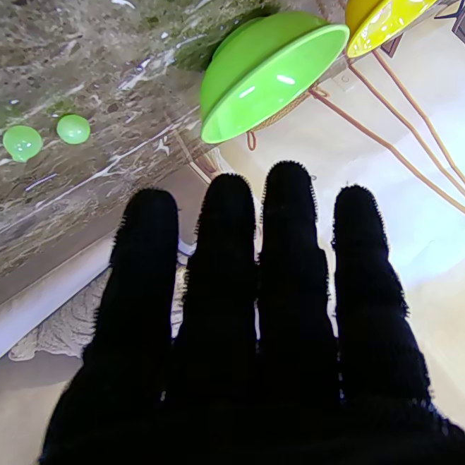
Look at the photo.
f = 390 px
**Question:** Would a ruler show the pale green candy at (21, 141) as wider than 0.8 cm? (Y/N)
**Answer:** Y.

